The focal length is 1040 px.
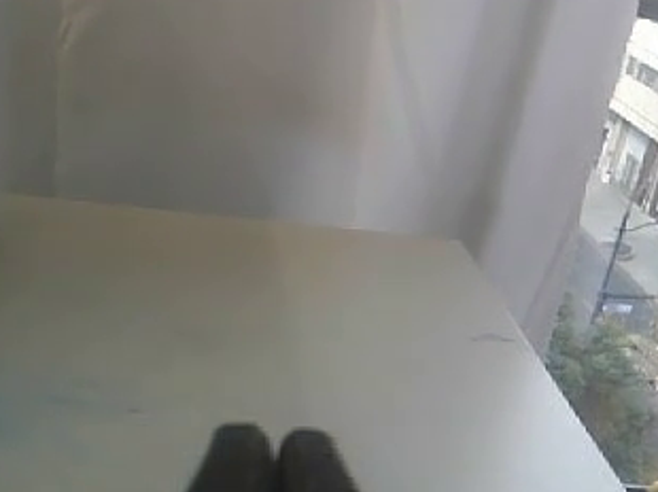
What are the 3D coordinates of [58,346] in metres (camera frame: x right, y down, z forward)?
(-0.137, 0.051, 0.525)

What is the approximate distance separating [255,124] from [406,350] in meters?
0.205

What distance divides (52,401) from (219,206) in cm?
27.0

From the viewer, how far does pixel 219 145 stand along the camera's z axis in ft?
2.304

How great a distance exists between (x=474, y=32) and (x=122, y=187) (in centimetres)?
25.7

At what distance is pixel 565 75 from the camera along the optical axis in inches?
27.16

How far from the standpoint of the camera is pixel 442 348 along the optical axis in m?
0.590

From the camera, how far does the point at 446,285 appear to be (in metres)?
0.680

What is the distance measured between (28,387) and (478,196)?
1.200ft

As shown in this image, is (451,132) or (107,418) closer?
(107,418)

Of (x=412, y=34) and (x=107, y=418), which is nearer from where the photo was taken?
(x=107, y=418)

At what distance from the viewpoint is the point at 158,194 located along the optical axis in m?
0.711

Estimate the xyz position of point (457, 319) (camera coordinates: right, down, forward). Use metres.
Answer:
(0.077, 0.044, 0.633)

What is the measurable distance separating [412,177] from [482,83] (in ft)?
0.259

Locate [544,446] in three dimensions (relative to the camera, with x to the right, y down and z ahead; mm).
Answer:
(103, 96, 510)

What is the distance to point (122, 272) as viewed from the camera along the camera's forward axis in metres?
0.620

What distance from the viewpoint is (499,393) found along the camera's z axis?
55.3 centimetres

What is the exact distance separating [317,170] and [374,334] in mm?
165

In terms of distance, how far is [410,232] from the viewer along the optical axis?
2.455ft

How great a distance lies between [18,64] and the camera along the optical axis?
659 millimetres
